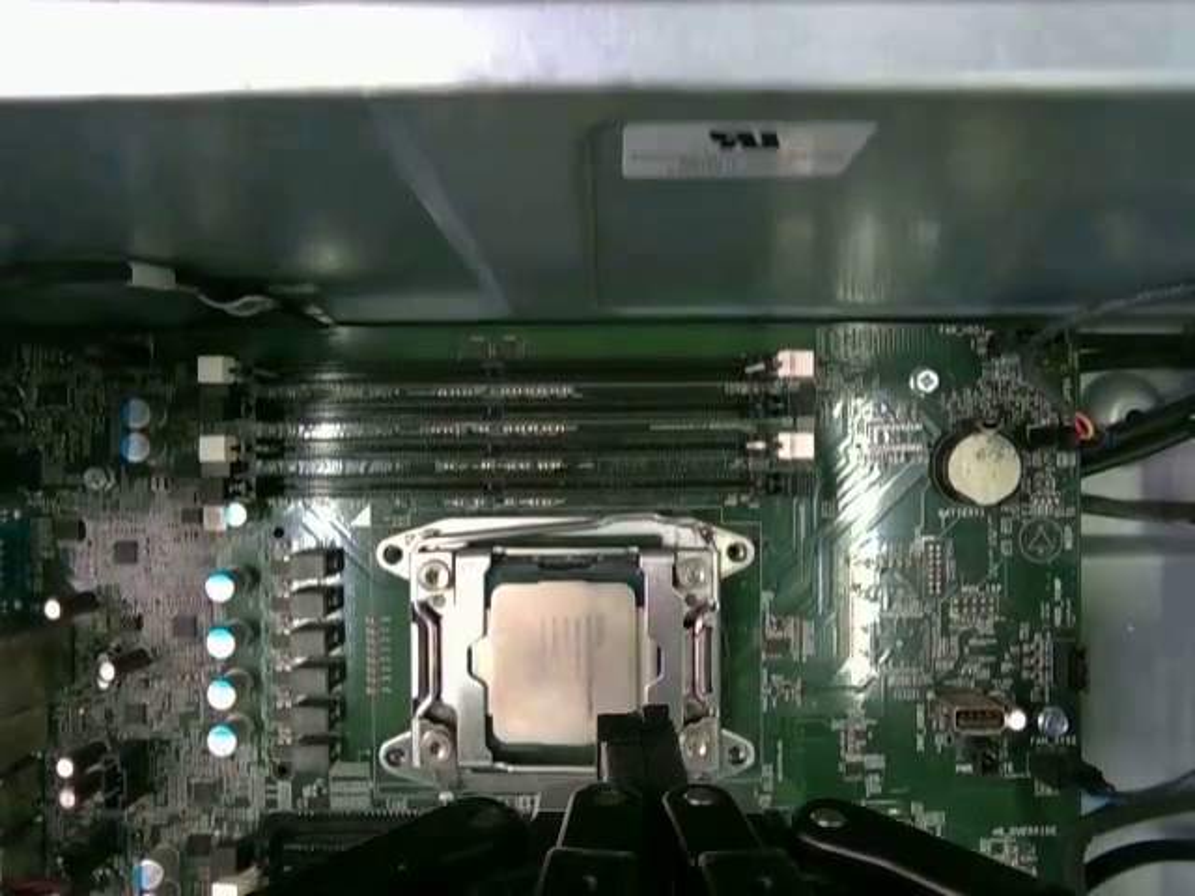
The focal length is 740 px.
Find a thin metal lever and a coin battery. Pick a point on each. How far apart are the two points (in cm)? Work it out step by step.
Thin metal lever: at (562, 525), depth ≈ 20.0 cm
Coin battery: at (975, 469), depth ≈ 19.7 cm
Gap in the image plane ≈ 11.2 cm
Depth gap = 20.0 − 19.7 = 0.3 cm
Total distance = √(gap in the image plane² + depth gap²) = √(11.2² + 0.3²) = 11.2 cm
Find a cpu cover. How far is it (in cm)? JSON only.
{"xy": [434, 644], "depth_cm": 19.9}
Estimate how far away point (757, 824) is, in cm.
11.0
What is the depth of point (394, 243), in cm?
13.7
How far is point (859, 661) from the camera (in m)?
0.20
